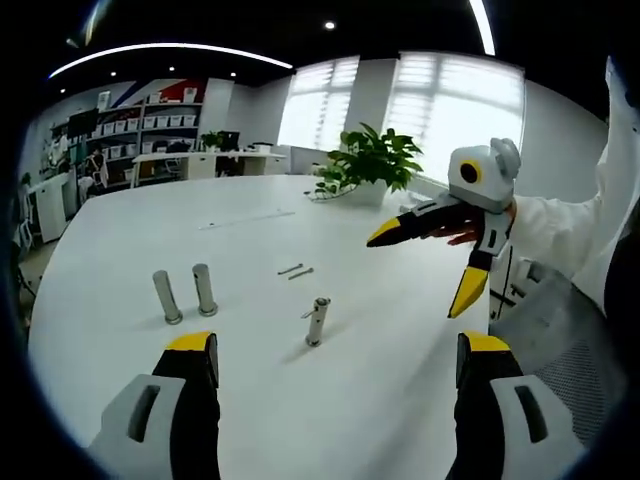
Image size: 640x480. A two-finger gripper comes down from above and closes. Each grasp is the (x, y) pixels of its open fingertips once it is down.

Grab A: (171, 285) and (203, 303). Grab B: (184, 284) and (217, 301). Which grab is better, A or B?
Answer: B

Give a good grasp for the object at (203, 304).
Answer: [[188, 292], [220, 287]]

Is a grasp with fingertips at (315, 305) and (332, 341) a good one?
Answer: Yes

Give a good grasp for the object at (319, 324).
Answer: [[289, 314], [345, 329]]

